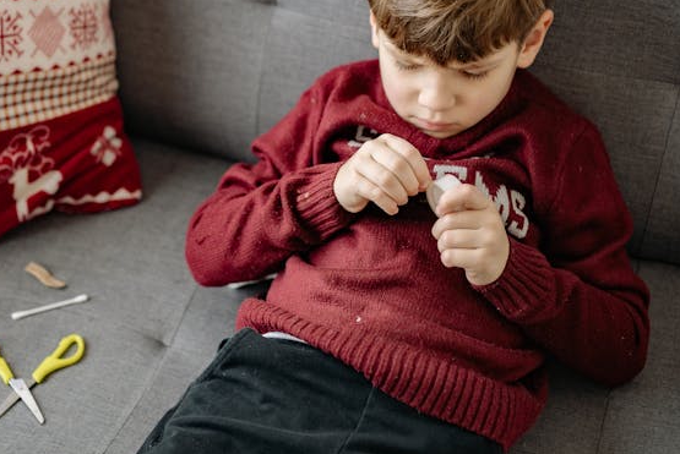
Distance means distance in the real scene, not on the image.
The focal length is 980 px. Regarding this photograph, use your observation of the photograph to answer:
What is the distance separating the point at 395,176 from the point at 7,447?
56 centimetres

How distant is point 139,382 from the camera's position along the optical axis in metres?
1.24

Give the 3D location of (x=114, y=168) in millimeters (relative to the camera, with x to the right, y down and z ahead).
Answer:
(-349, -91, 1496)

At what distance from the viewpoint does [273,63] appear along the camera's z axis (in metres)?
1.44

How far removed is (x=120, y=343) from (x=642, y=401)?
660 millimetres

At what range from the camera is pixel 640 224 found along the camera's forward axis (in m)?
1.38

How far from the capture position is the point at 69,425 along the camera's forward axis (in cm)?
118

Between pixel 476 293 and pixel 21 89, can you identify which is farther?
pixel 21 89

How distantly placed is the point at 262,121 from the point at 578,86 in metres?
0.47

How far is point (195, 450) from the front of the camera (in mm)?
1051

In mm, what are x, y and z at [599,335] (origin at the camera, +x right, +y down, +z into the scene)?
(301, 126, 1178)

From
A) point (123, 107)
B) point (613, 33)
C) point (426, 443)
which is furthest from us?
point (123, 107)

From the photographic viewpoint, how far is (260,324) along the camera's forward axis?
3.89ft

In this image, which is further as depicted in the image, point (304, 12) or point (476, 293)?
point (304, 12)

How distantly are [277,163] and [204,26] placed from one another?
311 mm

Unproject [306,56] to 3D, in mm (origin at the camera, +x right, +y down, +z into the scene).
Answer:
(-48, -247, 1413)

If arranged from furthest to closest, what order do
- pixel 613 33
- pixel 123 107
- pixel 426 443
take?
pixel 123 107 > pixel 613 33 > pixel 426 443

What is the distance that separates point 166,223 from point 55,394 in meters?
0.35

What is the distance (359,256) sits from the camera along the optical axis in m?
1.17

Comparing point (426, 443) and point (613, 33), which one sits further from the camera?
point (613, 33)

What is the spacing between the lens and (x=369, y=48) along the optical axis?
1365 millimetres

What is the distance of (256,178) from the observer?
1.30 meters

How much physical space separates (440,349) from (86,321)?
49cm
